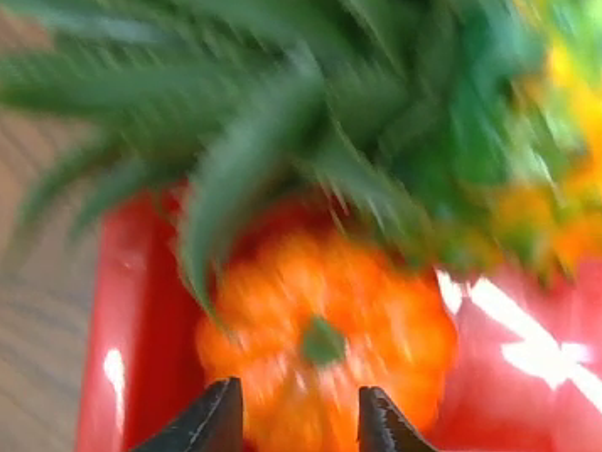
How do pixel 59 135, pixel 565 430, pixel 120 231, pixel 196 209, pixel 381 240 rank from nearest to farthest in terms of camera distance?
pixel 196 209, pixel 120 231, pixel 381 240, pixel 565 430, pixel 59 135

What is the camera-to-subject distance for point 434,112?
5.49 inches

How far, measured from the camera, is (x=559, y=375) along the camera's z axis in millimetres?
229

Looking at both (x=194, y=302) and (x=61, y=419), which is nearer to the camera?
(x=194, y=302)

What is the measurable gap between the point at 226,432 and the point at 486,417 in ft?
0.46

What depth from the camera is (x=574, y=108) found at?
0.433 ft

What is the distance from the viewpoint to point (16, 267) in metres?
0.25

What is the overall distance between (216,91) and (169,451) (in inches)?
2.42

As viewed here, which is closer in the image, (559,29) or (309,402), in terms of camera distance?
(559,29)

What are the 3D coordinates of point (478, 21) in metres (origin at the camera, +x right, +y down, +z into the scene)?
(0.035, -0.040, 0.133)

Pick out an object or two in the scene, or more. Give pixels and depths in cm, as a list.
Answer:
- pineapple (459,105): 13.6 cm
- small orange pumpkin (324,349): 18.1 cm

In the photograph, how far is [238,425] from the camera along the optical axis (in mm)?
134

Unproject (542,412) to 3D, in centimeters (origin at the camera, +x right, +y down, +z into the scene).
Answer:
(8.7, 6.7, 22.8)

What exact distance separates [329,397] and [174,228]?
0.06 m

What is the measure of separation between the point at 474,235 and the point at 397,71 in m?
0.04

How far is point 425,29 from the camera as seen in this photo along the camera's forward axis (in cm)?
13.9

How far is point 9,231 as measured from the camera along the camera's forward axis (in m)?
0.25

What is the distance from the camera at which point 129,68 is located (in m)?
0.12
